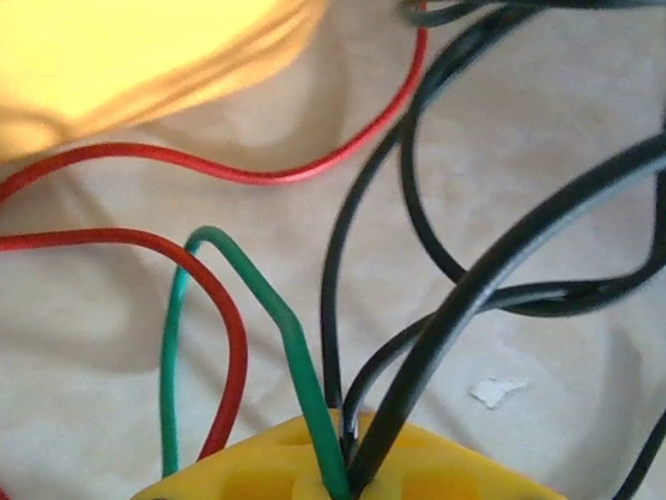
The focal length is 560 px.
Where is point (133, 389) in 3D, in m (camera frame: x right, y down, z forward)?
(-0.041, 0.029, 0.115)

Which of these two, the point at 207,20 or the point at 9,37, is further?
the point at 207,20

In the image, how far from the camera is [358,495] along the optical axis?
67 millimetres

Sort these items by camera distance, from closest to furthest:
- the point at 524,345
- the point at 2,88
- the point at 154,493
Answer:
the point at 154,493 < the point at 2,88 < the point at 524,345

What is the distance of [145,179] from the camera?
13.2cm

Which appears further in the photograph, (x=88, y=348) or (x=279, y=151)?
(x=279, y=151)

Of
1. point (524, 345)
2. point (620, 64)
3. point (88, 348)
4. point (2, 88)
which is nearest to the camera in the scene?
point (2, 88)

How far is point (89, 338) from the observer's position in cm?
11.7

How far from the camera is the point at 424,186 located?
15.0 centimetres

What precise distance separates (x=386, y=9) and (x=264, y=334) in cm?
10.9

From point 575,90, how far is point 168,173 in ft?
0.429

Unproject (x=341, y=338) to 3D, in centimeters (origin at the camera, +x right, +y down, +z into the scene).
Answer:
(0.2, 2.1, 13.0)

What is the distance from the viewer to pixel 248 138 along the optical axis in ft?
0.468

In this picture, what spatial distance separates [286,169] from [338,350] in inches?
1.87

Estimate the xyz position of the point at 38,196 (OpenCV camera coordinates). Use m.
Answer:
(-0.066, -0.012, 0.125)

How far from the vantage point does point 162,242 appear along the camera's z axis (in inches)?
4.84

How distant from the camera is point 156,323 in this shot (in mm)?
121

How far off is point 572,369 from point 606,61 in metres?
0.111

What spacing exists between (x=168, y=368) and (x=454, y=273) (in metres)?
0.069

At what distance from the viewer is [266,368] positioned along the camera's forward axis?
12.3 centimetres

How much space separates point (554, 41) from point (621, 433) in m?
0.125

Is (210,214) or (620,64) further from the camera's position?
(620,64)

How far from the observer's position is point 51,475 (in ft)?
0.350
